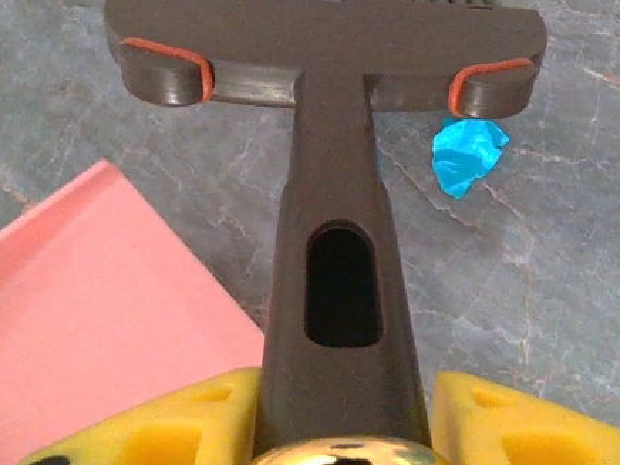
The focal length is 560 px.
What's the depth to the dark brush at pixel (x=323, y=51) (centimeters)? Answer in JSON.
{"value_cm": 15.4}
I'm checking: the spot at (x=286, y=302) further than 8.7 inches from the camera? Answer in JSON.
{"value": false}
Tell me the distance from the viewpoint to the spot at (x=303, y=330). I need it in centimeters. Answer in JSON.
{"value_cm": 8.3}
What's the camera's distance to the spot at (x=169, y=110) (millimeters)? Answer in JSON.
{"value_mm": 325}
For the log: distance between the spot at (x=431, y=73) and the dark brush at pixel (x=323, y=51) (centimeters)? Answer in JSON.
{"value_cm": 3.1}
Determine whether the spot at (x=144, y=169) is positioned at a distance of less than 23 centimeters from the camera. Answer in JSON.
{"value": false}
